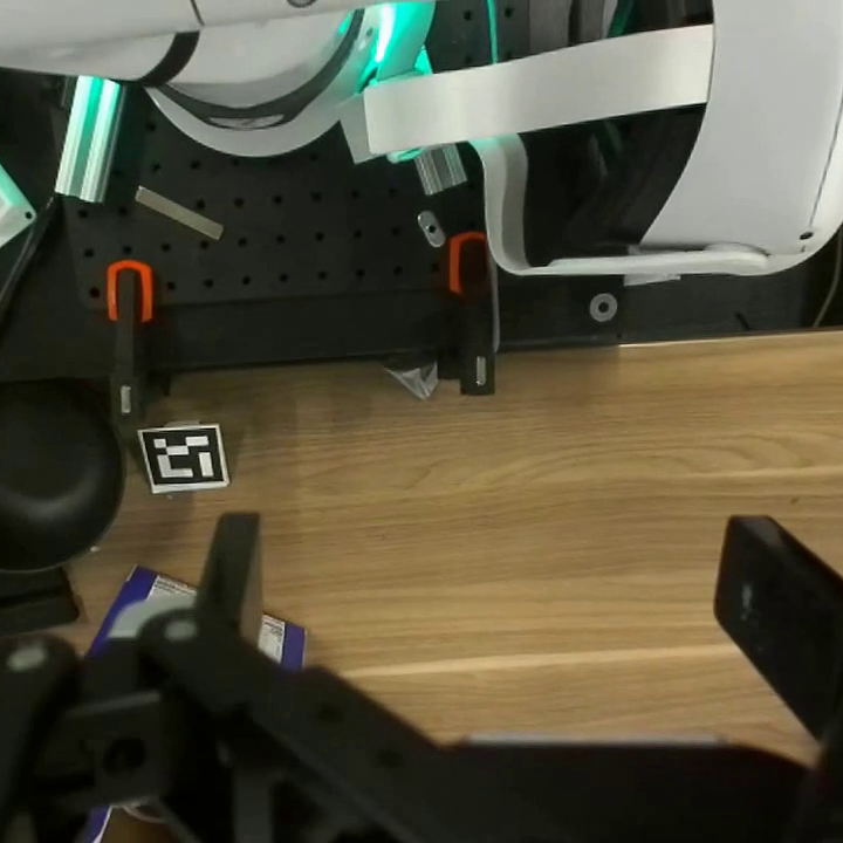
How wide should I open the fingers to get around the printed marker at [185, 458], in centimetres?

6.6 cm.

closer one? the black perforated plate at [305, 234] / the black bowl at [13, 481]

The black perforated plate.

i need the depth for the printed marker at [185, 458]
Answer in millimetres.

718 mm.

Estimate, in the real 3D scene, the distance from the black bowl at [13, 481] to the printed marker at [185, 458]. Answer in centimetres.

15.0 cm.

